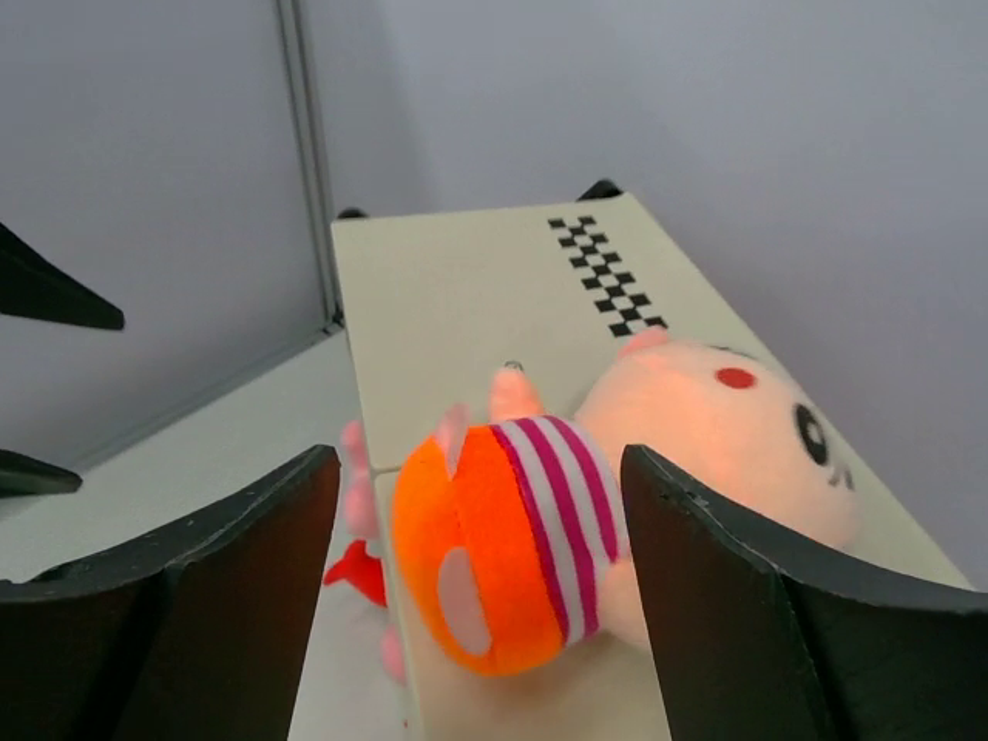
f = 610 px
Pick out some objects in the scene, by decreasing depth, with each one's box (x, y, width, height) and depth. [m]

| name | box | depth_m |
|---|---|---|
| cream board | [333, 195, 635, 546] | 0.377 |
| pink plush pig | [344, 329, 511, 321] | 0.198 |
| orange striped plush toy | [344, 329, 511, 346] | 0.184 |

